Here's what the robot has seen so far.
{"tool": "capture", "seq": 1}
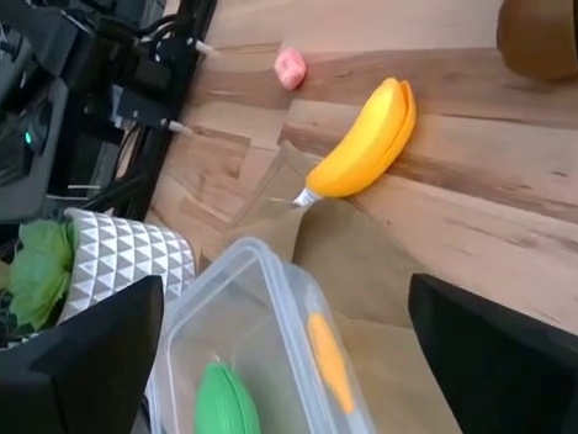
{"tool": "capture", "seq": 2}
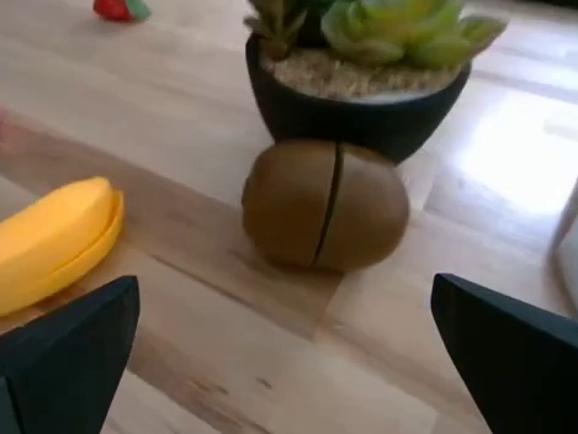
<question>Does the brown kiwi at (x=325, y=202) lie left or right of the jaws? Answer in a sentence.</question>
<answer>The answer is right.</answer>
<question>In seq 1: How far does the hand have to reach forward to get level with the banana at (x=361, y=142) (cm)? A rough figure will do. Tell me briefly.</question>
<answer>Estimated 17 cm.</answer>
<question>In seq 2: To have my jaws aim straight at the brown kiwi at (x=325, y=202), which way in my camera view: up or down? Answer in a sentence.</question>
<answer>It has to go up to point at the brown kiwi at (x=325, y=202).</answer>
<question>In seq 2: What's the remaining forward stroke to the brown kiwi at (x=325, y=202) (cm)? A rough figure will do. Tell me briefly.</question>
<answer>Estimated 4 cm.</answer>
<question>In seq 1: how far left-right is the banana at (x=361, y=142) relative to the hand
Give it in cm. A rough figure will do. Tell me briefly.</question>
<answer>6 cm right.</answer>
